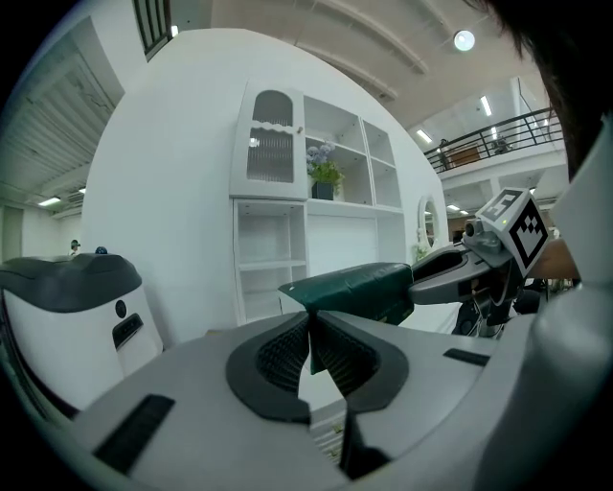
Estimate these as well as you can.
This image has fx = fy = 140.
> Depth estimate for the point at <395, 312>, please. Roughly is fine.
0.14 m
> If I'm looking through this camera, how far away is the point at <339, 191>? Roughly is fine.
0.92 m
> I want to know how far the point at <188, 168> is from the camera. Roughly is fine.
0.59 m
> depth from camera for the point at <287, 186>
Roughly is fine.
0.54 m
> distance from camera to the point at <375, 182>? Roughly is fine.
1.03 m
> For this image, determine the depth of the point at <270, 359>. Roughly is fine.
0.07 m
